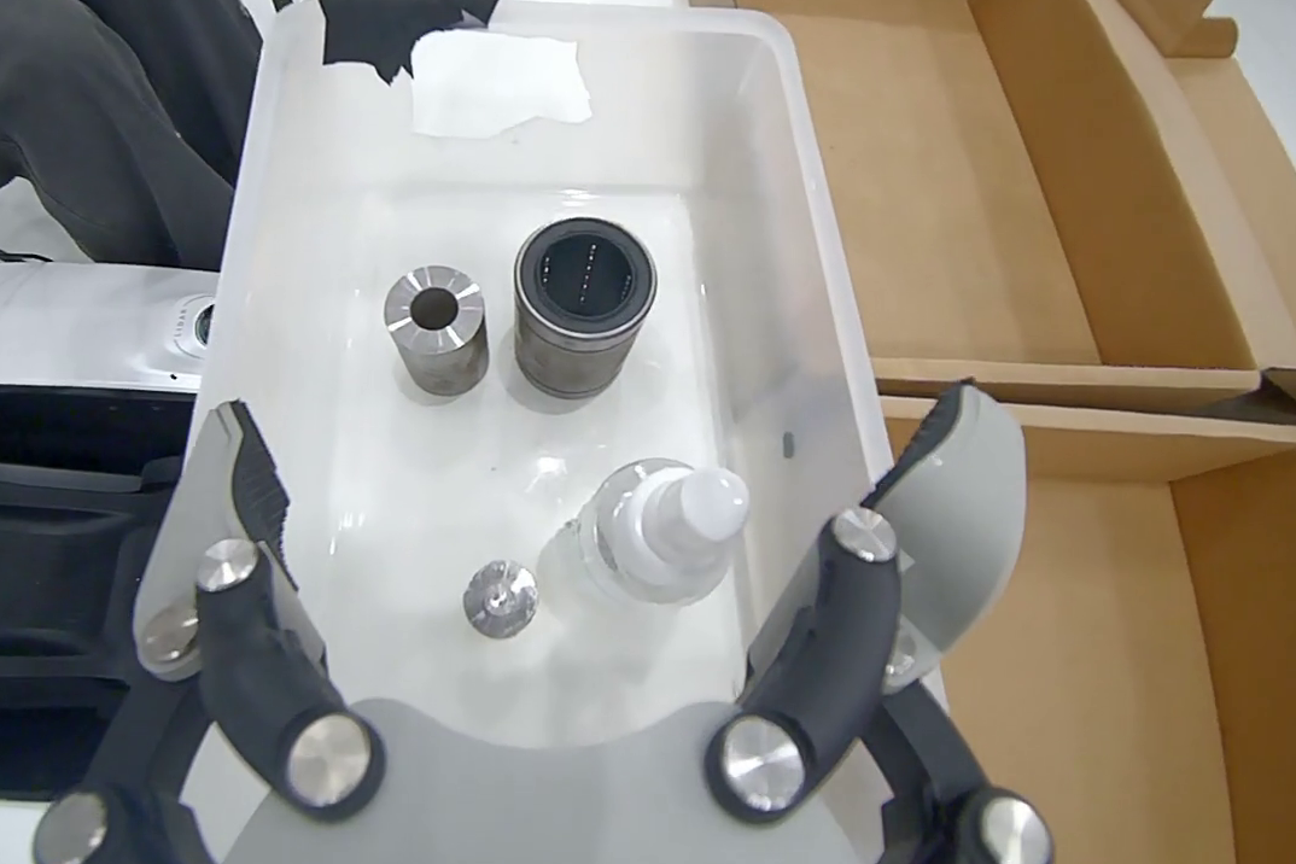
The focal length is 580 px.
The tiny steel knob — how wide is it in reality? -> 0.025 m.
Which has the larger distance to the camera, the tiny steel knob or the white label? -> The white label.
